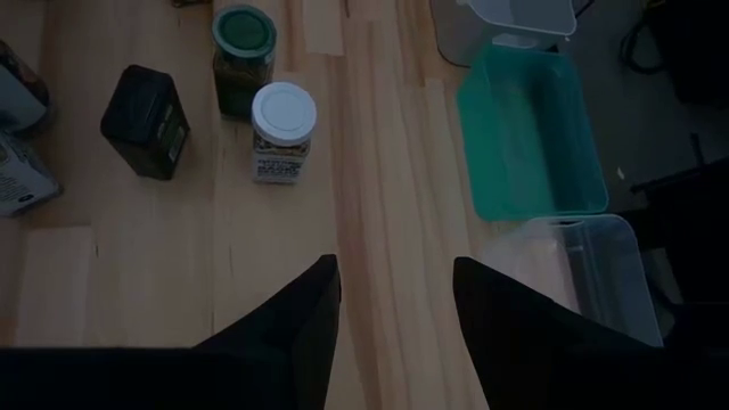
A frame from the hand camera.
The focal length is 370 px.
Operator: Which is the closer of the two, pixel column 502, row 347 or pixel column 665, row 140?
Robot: Pixel column 502, row 347.
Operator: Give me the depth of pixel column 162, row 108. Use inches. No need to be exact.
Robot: 10 in.
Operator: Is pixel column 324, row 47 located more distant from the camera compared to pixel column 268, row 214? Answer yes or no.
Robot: Yes.
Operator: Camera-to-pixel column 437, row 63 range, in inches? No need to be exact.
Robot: 18 in.
